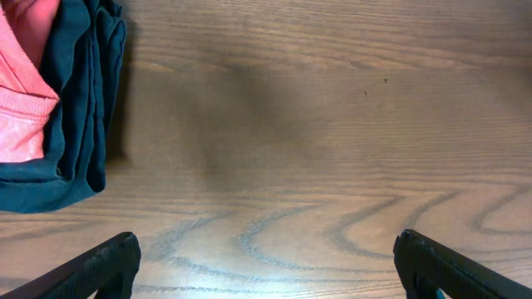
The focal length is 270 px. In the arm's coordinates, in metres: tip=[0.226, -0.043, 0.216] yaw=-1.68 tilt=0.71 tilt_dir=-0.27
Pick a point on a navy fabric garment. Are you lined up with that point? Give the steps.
Navy fabric garment: pixel (45, 183)
Where the gripper would land if lowered vertically: (239, 224)
Offset right in the image ≈ -0.163 m
Offset up in the image ≈ 0.033 m
Image right, in the arm's axes = (cos(yaw), sin(yaw)) = (cos(-1.68), sin(-1.68)) = (-0.109, -0.994)
Image up, in the arm's axes = (-sin(yaw), cos(yaw)) = (0.994, -0.109)
Move = offset right × image right + offset up × image up = -0.163 × (-0.109, -0.994) + 0.033 × (0.994, -0.109) = (0.051, 0.158) m
Target = tip + move = (0.226, -0.043) + (0.051, 0.158) = (0.277, 0.115) m
Distance to move = √(0.051² + 0.158²) = 0.166 m
Lined up (within 0.02 m)? 0.166 ≥ 0.02, so no
